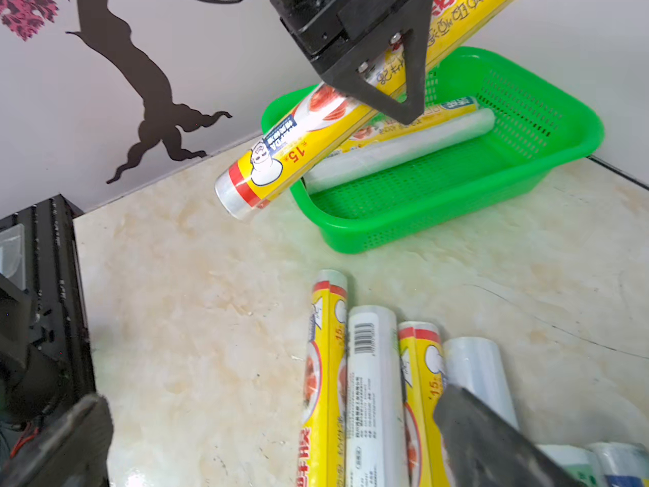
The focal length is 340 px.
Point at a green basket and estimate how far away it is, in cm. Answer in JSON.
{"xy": [546, 131], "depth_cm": 45.0}
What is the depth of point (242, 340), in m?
0.39
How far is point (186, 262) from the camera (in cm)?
46.4
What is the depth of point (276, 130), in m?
0.25
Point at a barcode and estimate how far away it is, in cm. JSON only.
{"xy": [362, 329], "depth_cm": 33.2}
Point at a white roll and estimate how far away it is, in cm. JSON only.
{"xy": [376, 463], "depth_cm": 26.2}
